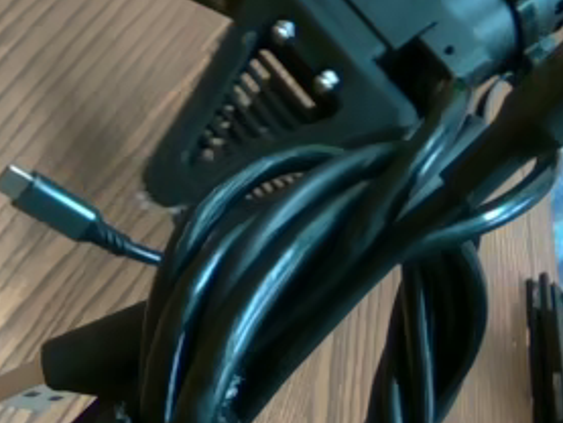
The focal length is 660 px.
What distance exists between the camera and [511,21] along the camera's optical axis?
0.23m

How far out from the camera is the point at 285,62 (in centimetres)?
21.3

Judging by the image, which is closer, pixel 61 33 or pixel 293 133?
pixel 293 133

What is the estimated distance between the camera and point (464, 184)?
95 millimetres

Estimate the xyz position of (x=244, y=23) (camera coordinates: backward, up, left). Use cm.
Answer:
(-20.6, 5.9, 1.2)

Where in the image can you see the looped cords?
[346,279]

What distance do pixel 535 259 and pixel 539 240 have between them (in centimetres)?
4.1

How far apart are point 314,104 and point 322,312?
0.409ft

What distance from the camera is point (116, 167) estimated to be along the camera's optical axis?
0.34m

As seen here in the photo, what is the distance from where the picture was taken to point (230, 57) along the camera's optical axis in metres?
0.20

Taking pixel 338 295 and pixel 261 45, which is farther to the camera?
pixel 261 45

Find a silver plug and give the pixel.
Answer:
(29, 192)

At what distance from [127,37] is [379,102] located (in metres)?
0.25

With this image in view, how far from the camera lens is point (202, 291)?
0.09 m

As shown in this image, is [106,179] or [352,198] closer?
[352,198]

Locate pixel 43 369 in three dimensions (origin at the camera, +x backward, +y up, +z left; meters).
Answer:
(-0.106, -0.026, 0.040)

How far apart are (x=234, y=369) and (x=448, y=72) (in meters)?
0.14

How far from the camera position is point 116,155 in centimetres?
34.2

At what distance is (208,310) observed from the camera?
0.289ft
